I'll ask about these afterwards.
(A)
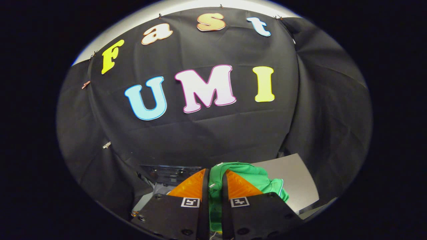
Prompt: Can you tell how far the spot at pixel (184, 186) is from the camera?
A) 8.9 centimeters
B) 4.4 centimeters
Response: A

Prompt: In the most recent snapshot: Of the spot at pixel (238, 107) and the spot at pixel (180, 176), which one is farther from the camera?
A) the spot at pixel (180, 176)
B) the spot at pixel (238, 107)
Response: B

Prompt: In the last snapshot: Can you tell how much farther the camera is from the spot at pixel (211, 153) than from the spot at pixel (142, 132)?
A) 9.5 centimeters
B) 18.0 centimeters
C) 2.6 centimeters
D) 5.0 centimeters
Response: B

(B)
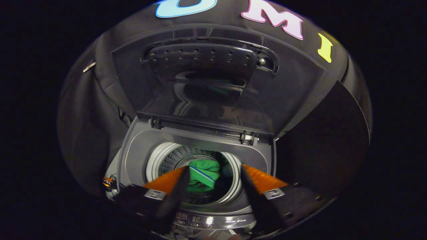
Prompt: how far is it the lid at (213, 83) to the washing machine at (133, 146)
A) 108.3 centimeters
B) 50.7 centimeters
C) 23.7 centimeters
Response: C

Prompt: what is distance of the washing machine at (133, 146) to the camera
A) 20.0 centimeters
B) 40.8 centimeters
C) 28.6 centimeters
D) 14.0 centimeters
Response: A

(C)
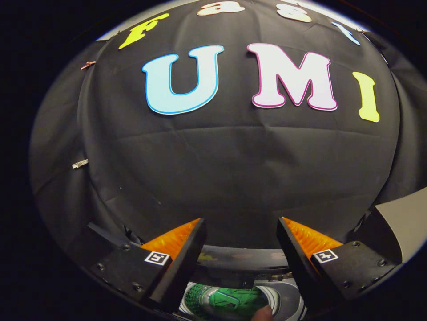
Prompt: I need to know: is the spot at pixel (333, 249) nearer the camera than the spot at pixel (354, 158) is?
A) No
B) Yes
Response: B

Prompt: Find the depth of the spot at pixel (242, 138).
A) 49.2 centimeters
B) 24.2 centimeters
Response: A

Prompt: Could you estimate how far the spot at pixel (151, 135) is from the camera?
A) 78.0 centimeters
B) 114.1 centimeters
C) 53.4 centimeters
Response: C

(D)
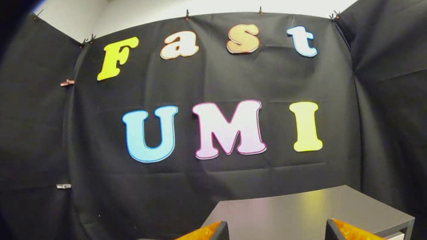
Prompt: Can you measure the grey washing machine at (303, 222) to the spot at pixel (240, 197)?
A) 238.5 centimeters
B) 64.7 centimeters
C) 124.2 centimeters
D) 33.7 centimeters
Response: B

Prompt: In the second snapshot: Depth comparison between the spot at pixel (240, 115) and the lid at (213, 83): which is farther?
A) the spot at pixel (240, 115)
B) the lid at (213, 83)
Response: A

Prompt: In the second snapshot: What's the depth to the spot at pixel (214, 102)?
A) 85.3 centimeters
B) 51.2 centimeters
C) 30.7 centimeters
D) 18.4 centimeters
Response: D

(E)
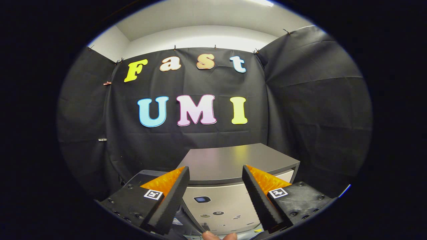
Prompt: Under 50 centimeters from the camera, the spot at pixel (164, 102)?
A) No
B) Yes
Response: A

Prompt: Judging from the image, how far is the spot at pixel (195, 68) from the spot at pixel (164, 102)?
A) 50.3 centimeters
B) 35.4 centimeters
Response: A

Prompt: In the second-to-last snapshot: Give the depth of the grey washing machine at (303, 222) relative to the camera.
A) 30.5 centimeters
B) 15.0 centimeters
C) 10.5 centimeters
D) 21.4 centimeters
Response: A

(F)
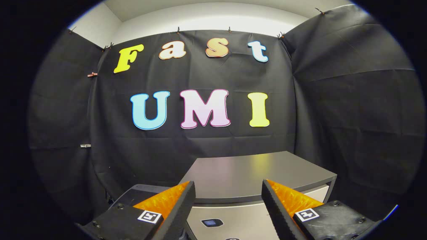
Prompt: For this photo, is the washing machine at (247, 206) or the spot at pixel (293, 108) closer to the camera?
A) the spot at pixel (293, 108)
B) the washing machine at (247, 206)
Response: B

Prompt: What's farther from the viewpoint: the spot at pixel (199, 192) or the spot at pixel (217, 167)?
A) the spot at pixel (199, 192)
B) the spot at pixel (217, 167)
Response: B

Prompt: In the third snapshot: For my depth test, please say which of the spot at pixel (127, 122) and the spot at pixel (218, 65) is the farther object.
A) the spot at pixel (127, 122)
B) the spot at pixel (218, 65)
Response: A

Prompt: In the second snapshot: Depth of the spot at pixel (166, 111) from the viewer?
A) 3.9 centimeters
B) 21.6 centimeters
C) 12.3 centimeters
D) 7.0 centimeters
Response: B

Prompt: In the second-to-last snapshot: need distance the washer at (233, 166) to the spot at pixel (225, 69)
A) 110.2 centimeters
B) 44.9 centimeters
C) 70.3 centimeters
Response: A

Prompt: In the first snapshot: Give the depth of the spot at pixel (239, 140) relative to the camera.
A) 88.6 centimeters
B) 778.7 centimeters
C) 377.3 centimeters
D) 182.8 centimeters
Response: A

